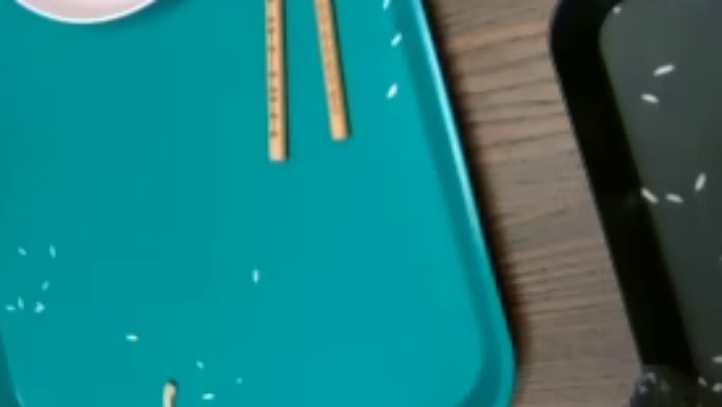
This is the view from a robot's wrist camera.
Q1. how far away is the spot at x=40, y=242 from the camera in this shot
In cm, please. Digits only.
A1. 44.9

Q2. From where the camera sits, does the spot at x=313, y=166 lie nearer than the spot at x=53, y=368? (Y/N)
A2. Y

Q3. Give an estimate of the distance between the spot at x=40, y=242 and the spot at x=313, y=166. In cm, please. Digits only.
A3. 17.2

Q4. So how far away from us is the spot at x=156, y=329 in this picture (cm)? Digits only.
A4. 42.7

Q5. Quick one: depth of the spot at x=410, y=103 (cm)? Digits only.
A5. 35.9

Q6. depth from camera for the spot at x=552, y=190
In cm, please. Digits only.
A6. 34.6

